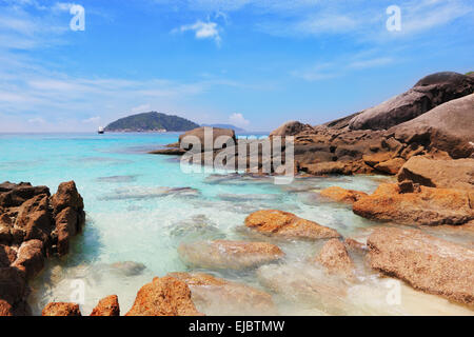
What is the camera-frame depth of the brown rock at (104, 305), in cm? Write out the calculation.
Opposite edges: (89, 314), (119, 314)
Real size across the view ≈ 24.9 cm
Apparent size = 119 - 89 = 30 px
Focal length ≈ 270 px
Depth = focal length · real size / apparent size = 270 · 24.9 / 30 = 224.1 cm
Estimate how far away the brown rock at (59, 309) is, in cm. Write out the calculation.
Opposite edges: (41, 311), (80, 311)
Real size across the view ≈ 31.6 cm
Apparent size = 80 - 41 = 39 px
Depth = focal length · real size / apparent size = 270 · 31.6 / 39 = 218.8 cm
